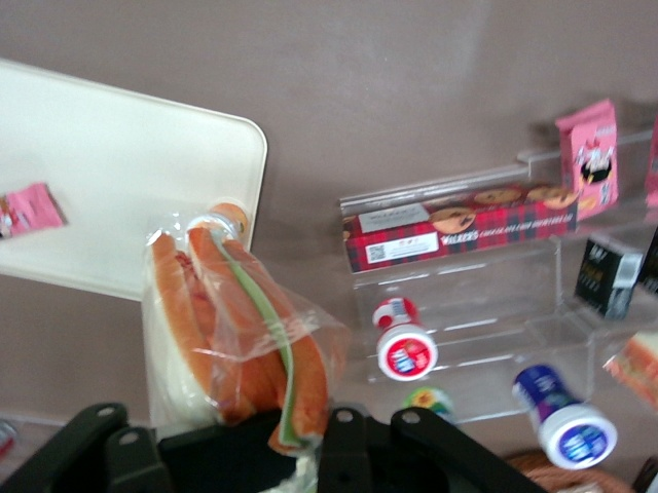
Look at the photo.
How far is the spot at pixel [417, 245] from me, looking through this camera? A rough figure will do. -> 0.41 m
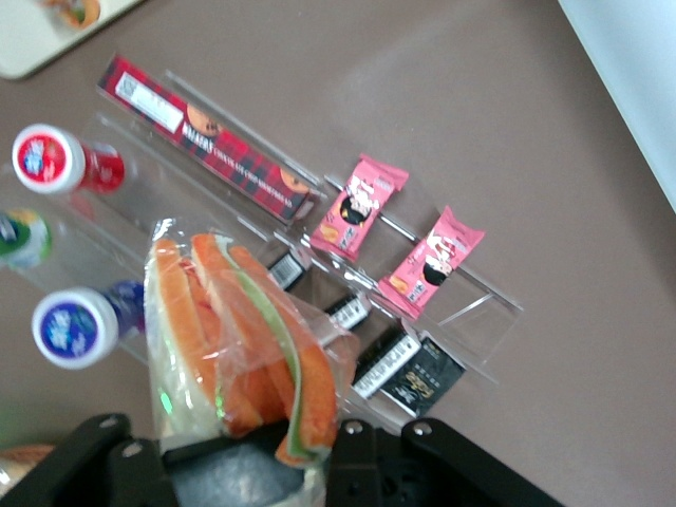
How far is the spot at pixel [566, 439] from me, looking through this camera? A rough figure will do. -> 0.52 m
